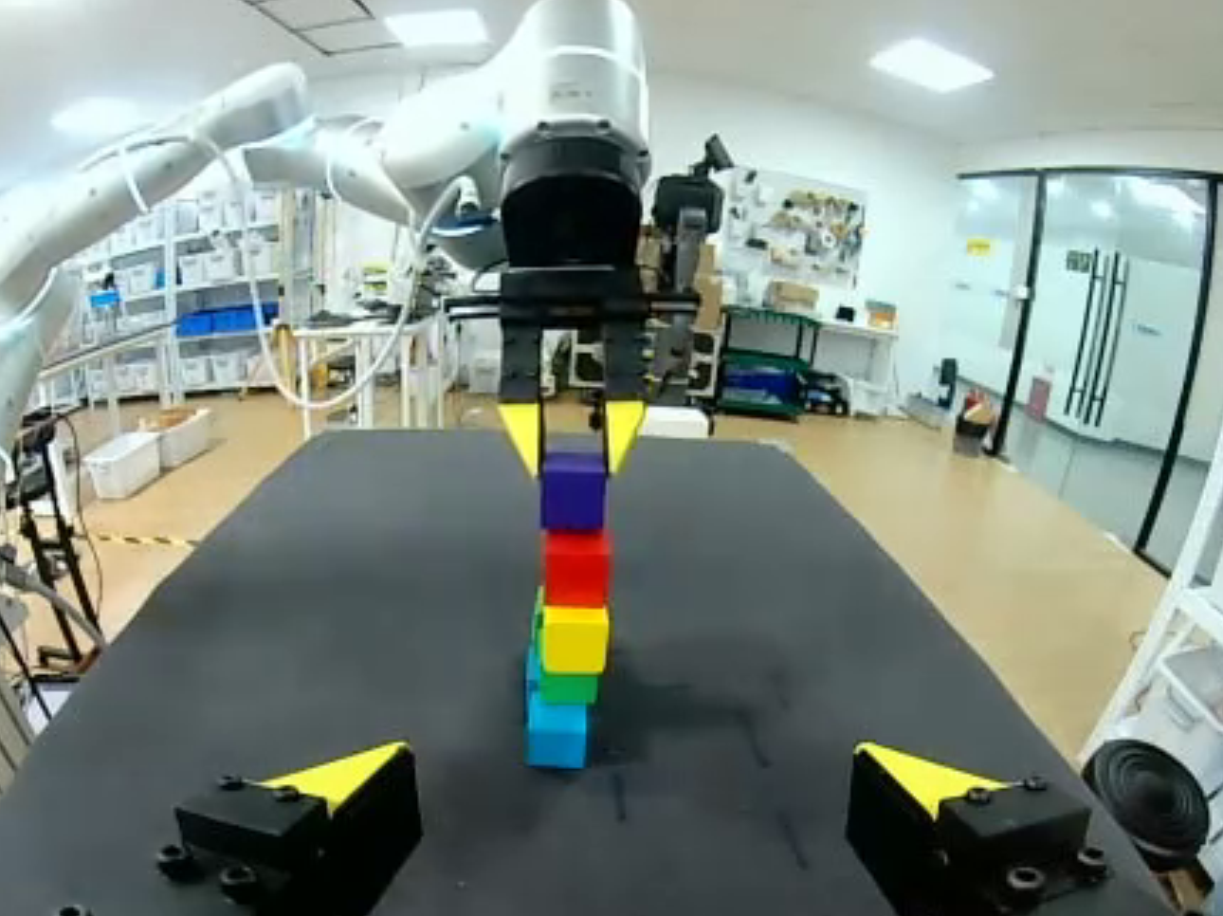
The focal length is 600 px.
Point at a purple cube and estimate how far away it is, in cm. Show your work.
Pixel: (570, 470)
Opposite edges: (573, 450), (573, 530)
Size in pixels = 530 - 450 = 80 px
Actual size ≈ 3.7 cm
Distance from the camera = focal length × actual size / size in pixels = 600 × 3.7 / 80 = 27.8 cm
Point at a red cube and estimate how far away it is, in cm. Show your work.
Pixel: (575, 556)
Opposite edges: (577, 533), (577, 604)
Size in pixels = 604 - 533 = 71 px
Actual size ≈ 3.4 cm
Distance from the camera = focal length × actual size / size in pixels = 600 × 3.4 / 71 = 28.7 cm
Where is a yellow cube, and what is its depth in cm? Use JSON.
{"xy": [575, 632], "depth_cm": 28.0}
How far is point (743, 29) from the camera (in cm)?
268.9
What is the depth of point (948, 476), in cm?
338.4
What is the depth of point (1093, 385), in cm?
305.3
